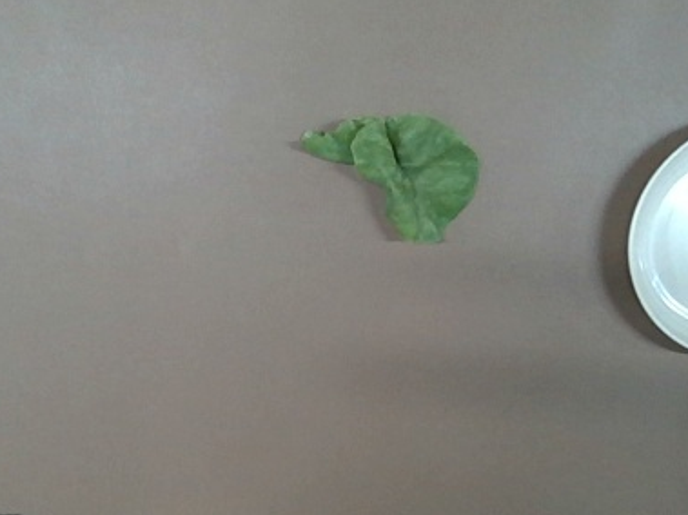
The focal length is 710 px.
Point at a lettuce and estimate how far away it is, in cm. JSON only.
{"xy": [414, 169], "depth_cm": 57.4}
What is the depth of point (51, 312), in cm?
61.1
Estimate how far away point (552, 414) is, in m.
0.612
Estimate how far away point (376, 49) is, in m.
0.569
